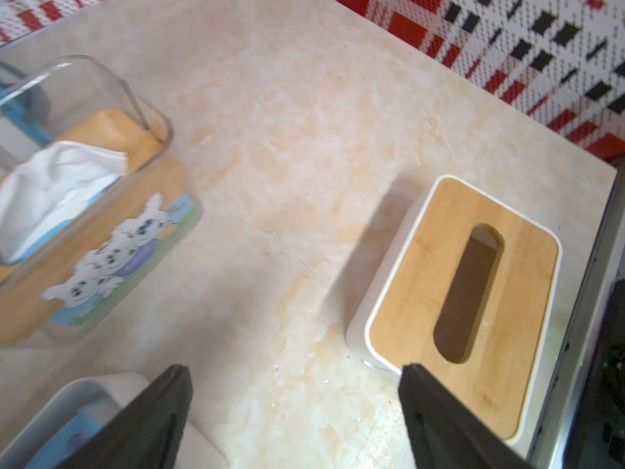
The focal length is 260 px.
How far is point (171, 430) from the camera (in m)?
0.083
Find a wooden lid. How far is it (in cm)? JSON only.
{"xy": [488, 292], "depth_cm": 20.9}
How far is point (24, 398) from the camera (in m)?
0.208
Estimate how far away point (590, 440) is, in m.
0.223
